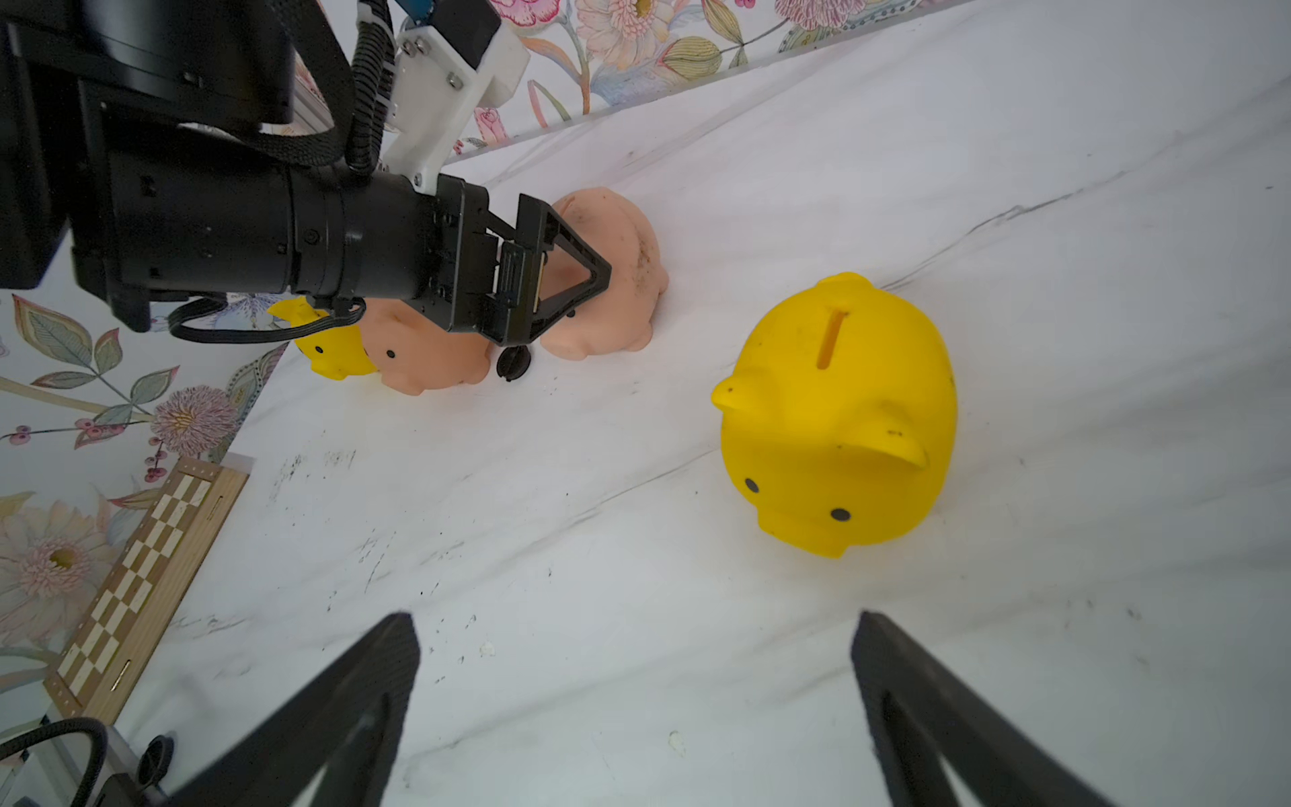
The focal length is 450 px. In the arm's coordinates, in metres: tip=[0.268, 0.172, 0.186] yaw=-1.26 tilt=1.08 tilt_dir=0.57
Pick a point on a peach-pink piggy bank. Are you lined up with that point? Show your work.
Peach-pink piggy bank: pixel (423, 357)
Where the gripper would land if lowered straight down: (780, 672)
Error right in the image ≈ -0.229 m
Error up in the image ≈ 0.200 m
Image right, in the arm's axes = (cos(yaw), sin(yaw)) = (cos(-1.26), sin(-1.26)) = (0.306, -0.952)
Image up, in the arm's axes = (-sin(yaw), cos(yaw)) = (0.952, 0.306)
Move = error right × image right + error up × image up = -0.229 × (0.306, -0.952) + 0.200 × (0.952, 0.306) = (0.120, 0.279) m
Goal = tip + move = (0.268, 0.172) + (0.120, 0.279) = (0.388, 0.451) m
Length of the move = √(0.120² + 0.279²) = 0.304 m
Lined up (within 0.02 m)? 0.304 ≥ 0.02, so no
